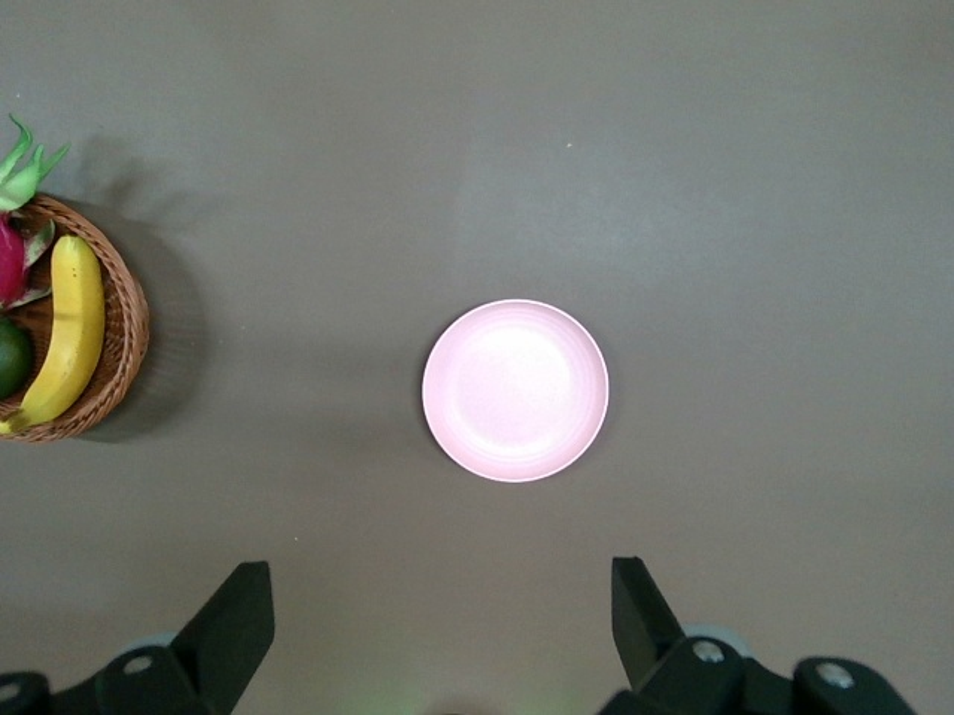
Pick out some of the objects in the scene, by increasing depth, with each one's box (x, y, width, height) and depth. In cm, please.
- pink dragon fruit: [0, 116, 69, 197]; 53.7 cm
- brown wicker basket: [0, 195, 149, 247]; 54.7 cm
- yellow banana: [0, 235, 104, 200]; 56.7 cm
- green avocado: [0, 317, 34, 82]; 56.9 cm
- pink plate: [422, 299, 186, 184]; 62.8 cm

